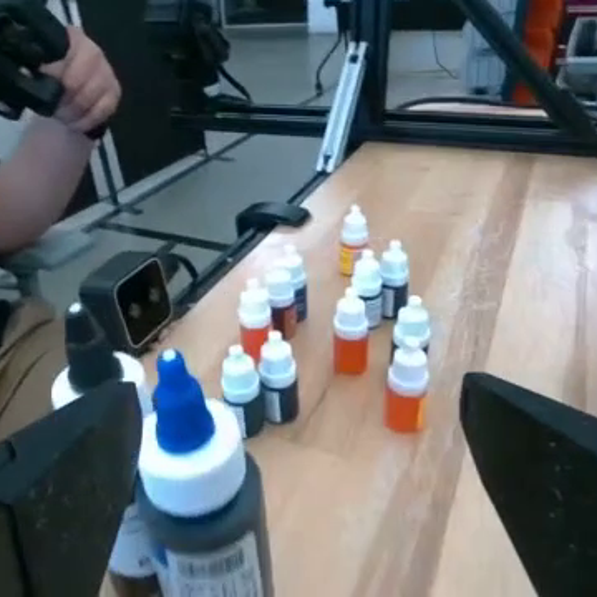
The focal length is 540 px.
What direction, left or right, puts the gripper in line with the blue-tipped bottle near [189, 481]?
left
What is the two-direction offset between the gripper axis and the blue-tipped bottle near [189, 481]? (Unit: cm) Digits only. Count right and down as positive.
[-2.5, 2.9]
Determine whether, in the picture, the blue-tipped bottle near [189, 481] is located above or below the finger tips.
below
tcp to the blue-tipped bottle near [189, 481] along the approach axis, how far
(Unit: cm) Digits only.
0.8
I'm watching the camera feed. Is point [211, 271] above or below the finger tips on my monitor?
above
